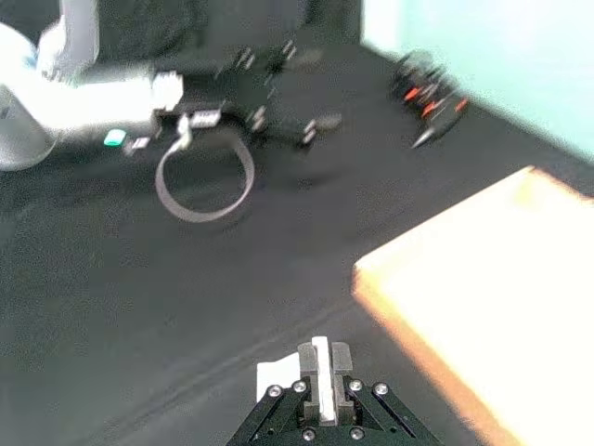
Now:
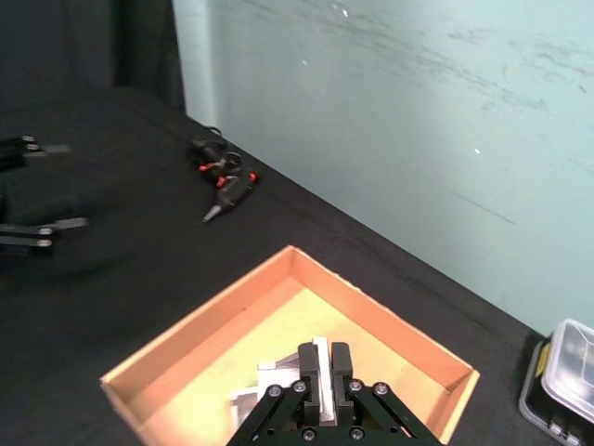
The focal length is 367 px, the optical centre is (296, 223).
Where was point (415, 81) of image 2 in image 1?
out of view
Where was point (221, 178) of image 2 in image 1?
[430, 104]
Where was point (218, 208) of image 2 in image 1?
[430, 132]
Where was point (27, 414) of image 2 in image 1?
[286, 285]
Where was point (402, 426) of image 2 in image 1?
on the gripper
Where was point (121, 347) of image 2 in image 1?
[352, 246]
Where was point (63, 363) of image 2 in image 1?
[306, 252]
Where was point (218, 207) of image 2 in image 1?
[430, 131]
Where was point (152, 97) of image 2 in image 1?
[342, 33]
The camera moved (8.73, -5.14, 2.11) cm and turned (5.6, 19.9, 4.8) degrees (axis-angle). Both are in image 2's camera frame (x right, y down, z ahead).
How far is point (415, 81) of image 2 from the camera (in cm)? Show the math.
Match in image 1: out of view, so can't triangulate
Depth: about 63.3 cm
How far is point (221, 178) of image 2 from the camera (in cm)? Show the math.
Match in image 1: (430, 104)
Lens distortion: small
With the camera's turn undone = (430, 104) rotated by (-5.6, -19.9, -4.8) degrees = (287, 144)
Shift in x = 287 - 221 = 66 px
Pixels from centre = 287 - 296 = -9 px
Depth = (focal length * move right - pixels from centre * move ahead) / shift = (367 * 8.73 - (-9) * 2.11) / 66 = (3203.91 - (-18.99)) / 66 = 3222.9 / 66 = 48.8 cm
